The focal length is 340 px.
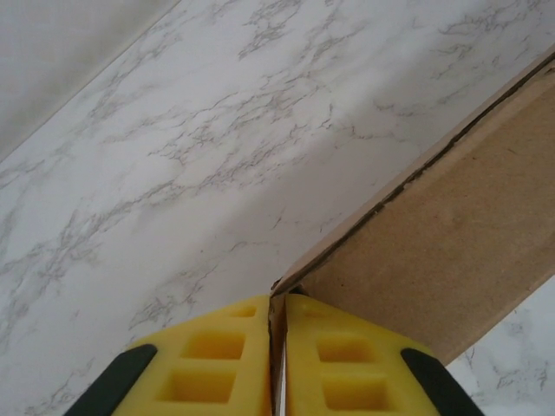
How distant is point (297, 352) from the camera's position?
0.06 metres

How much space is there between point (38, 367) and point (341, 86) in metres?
0.40

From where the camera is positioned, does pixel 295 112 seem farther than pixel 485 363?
Yes

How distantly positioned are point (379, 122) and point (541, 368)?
21.7cm

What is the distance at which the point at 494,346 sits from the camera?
222 millimetres

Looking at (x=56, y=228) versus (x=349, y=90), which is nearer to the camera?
(x=349, y=90)

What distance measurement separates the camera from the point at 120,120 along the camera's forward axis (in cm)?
42.0

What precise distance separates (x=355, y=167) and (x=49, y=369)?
0.34m

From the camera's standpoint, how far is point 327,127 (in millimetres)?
326

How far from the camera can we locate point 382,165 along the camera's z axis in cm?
29.3

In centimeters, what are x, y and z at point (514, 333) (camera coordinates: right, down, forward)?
(15.7, 8.4, 22.1)

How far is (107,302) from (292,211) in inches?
7.83

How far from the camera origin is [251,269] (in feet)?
0.96

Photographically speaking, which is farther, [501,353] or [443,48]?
[443,48]

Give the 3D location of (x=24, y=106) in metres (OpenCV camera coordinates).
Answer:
(-0.349, -0.139, 0.465)

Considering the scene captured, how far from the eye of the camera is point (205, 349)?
70 mm

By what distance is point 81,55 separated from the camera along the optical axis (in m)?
0.47

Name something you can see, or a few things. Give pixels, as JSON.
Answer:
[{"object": "box", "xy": [451, 234]}]
